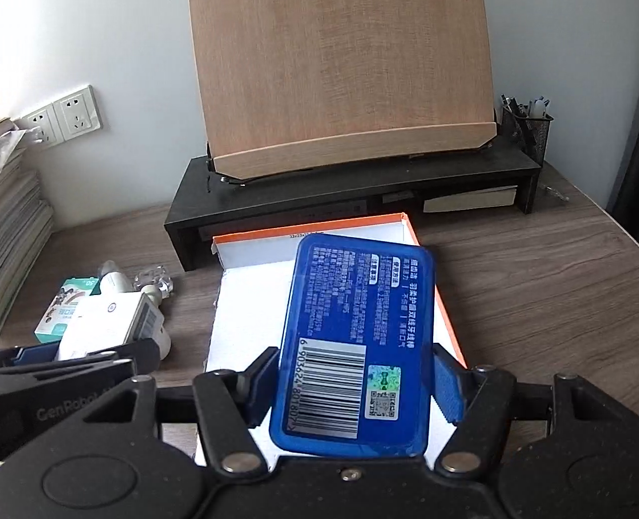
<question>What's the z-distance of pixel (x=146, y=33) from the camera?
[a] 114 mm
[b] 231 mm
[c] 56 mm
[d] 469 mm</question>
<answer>d</answer>
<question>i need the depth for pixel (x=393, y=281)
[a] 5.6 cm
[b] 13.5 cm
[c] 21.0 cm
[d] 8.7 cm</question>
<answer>b</answer>
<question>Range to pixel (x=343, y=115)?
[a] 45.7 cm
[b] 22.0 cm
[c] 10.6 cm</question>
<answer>a</answer>
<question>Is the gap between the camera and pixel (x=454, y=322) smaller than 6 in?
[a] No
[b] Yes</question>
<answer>a</answer>
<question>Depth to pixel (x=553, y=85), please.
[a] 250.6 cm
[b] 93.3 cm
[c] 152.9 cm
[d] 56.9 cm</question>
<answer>d</answer>
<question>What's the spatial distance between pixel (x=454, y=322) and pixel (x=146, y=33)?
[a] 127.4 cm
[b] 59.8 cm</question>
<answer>b</answer>
